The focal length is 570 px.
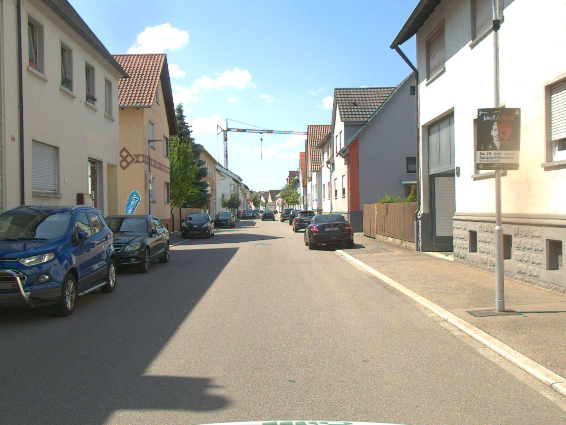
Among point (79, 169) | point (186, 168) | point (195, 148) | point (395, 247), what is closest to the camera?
point (79, 169)

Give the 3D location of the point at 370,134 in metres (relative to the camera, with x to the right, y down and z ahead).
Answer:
(5.43, -4.57, 35.38)

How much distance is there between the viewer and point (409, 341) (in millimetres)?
6783

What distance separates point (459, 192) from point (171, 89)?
79.5 ft

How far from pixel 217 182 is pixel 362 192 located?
46.1m

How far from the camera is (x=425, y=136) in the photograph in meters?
19.1

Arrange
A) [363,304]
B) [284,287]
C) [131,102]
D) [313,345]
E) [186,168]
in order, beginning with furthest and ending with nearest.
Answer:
[186,168] → [131,102] → [284,287] → [363,304] → [313,345]

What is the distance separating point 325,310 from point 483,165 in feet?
10.3

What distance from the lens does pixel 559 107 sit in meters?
10.1

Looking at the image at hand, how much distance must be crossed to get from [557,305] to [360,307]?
288cm

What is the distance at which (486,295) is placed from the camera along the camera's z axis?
9.59 metres

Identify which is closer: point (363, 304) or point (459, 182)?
point (363, 304)

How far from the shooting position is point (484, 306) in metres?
8.65

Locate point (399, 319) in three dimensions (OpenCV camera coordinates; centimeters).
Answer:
(166, 144, 813)

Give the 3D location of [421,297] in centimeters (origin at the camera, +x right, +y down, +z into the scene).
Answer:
(239, 139, 988)

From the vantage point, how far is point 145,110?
95.4ft

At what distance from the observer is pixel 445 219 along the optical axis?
1905 centimetres

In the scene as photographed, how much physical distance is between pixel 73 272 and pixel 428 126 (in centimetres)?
1343

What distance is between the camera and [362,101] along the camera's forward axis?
127 feet

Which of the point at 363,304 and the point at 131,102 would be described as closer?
the point at 363,304

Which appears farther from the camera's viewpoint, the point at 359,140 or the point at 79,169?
the point at 359,140

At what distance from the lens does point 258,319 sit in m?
8.23

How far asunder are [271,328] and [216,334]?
780mm
